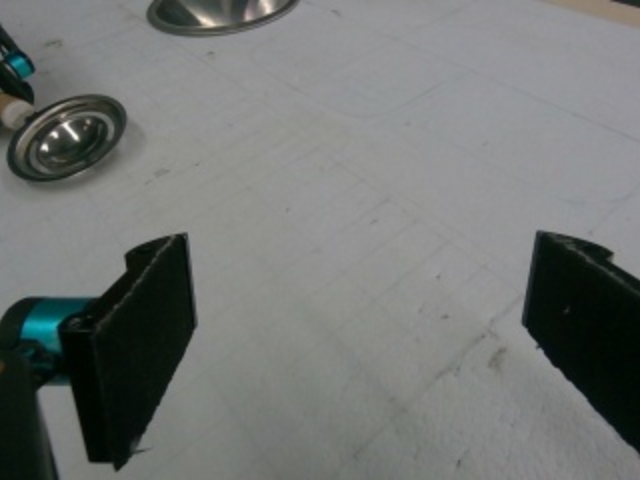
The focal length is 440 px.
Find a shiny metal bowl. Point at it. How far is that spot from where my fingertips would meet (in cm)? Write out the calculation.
Where the fingertips would meet: at (347, 265), depth: about 11.2 cm
Shiny metal bowl: at (69, 137), depth: about 26.6 cm
Forward = object depth - fingertip depth = 26.6 - 11.2 = 15.4 cm
Right of the fingertips: about -15.9 cm
Down from the fingertips: about -7.0 cm
Straight-line distance = sqrt(forward^2 + right^2 + down^2) = sqrt(15.4^2 + (-15.9)^2 + (-7.0)^2) = 23.2 cm
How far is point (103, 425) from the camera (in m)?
0.064
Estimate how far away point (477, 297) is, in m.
0.180
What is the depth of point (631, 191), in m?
0.212
